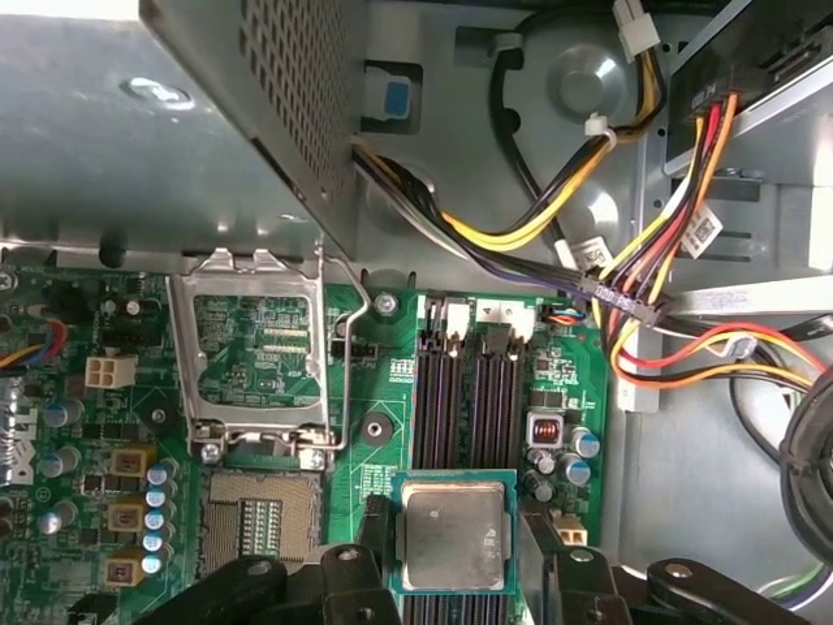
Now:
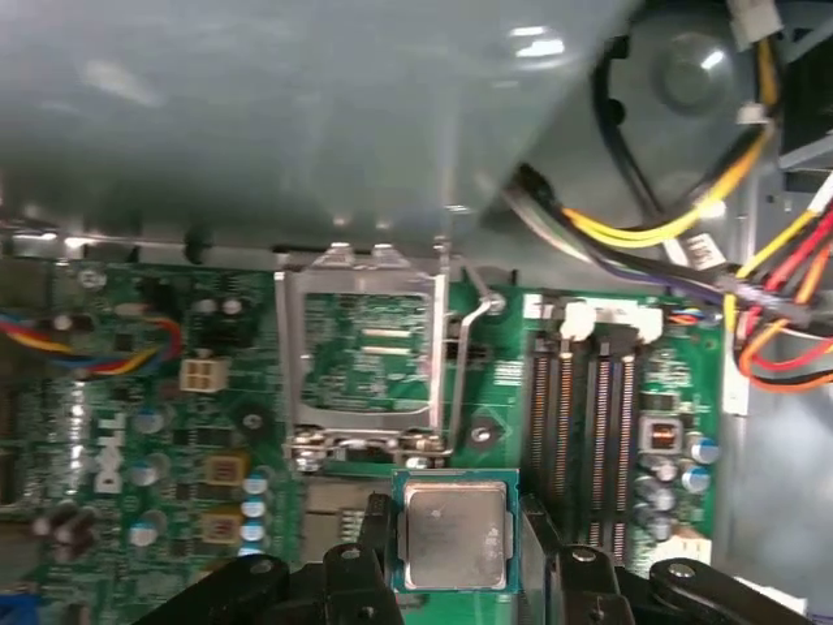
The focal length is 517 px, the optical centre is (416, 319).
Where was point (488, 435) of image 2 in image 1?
[381, 430]
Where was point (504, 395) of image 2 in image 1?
[398, 391]
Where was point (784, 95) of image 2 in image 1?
[663, 105]
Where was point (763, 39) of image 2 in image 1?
[644, 52]
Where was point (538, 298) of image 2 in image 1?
[424, 299]
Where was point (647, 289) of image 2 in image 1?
[536, 290]
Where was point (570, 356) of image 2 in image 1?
[456, 354]
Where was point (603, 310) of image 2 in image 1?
[491, 310]
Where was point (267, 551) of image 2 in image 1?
[171, 539]
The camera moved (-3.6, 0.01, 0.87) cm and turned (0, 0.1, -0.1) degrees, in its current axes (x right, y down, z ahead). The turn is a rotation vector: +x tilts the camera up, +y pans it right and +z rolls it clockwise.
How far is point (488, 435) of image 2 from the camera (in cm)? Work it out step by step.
Match in image 1: (381, 430)
Lens distortion: small
With the camera's turn undone = (381, 430) rotated by (0, -0.1, 0.1) degrees = (380, 430)
Shift in x = 380 − 488 = -108 px
Pixels from centre = 380 − 416 = -36 px
Depth = (focal length × move right − pixels from centre × move ahead) ÷ shift = (517 × (-3.6) − (-36) × 0.87) ÷ (-108) = (-1861.2 − (-31.32)) ÷ (-108) = -1829.88 ÷ (-108) = 16.9 cm
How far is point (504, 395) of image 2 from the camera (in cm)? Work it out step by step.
Match in image 1: (398, 391)
Lens distortion: small
With the camera's turn undone = (398, 391) rotated by (0, -0.1, 0.1) degrees = (397, 391)
Shift in x = 397 − 504 = -107 px
Pixels from centre = 397 − 416 = -19 px
Depth = (focal length × move right − pixels from centre × move ahead) ÷ shift = (517 × (-3.6) − (-19) × 0.87) ÷ (-107) = (-1861.2 − (-16.53)) ÷ (-107) = -1844.67 ÷ (-107) = 17.2 cm
